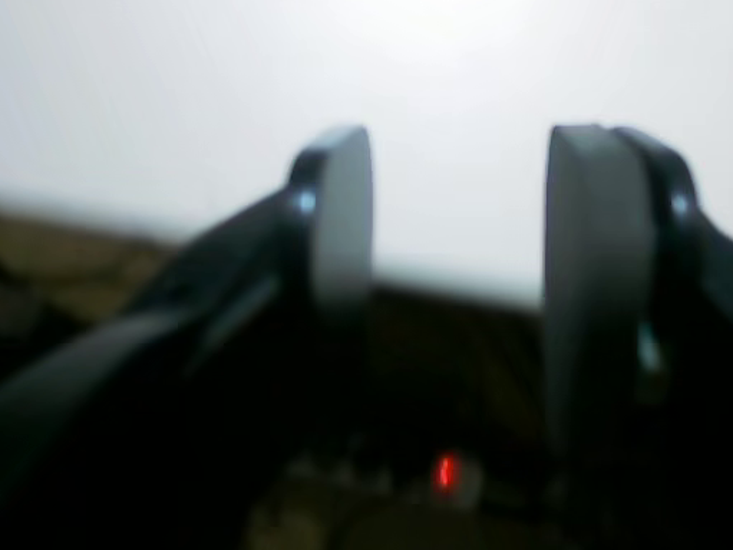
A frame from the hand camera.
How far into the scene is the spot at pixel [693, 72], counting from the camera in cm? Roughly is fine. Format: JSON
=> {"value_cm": 17}
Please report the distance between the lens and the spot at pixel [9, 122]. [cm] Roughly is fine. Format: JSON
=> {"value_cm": 18}
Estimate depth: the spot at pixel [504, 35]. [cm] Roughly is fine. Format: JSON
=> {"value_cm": 18}
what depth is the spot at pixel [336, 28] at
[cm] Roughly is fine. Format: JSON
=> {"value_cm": 18}
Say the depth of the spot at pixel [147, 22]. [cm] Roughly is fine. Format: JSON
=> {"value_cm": 19}
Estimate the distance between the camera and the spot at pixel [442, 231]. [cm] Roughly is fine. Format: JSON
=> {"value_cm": 17}
